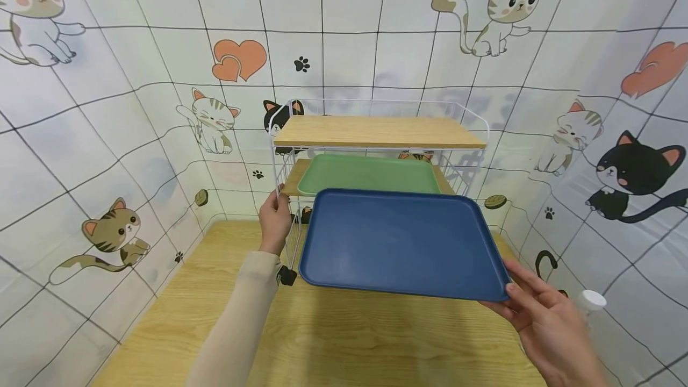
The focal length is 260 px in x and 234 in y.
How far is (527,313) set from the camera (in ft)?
1.07

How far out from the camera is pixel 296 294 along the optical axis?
0.65m

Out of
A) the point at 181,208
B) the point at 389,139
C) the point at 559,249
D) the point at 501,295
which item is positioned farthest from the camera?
the point at 181,208

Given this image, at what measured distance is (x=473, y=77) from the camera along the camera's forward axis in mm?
588

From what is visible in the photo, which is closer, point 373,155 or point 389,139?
point 389,139

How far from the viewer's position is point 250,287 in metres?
0.41

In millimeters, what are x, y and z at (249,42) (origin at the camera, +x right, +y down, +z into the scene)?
(-190, -355, 536)

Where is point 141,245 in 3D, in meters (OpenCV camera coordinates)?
(-0.447, 0.128, 0.576)

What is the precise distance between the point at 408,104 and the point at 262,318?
1.915 feet

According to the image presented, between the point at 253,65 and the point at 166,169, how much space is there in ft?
1.14

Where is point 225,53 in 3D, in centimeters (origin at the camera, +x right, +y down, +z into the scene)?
(-24.4, -33.5, 54.4)

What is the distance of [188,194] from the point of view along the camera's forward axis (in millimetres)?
728

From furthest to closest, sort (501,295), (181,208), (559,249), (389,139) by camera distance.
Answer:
(181,208) > (559,249) > (389,139) > (501,295)

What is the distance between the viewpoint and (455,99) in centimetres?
61.7

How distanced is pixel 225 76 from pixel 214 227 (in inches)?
21.06

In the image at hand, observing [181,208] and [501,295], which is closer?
[501,295]

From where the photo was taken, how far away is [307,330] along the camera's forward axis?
58.0 centimetres

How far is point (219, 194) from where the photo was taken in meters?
0.84

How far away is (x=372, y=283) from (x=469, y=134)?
0.38m

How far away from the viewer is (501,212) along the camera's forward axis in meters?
0.81

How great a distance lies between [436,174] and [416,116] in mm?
170

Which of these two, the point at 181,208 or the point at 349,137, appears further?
the point at 181,208

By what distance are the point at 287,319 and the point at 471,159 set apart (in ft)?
2.21
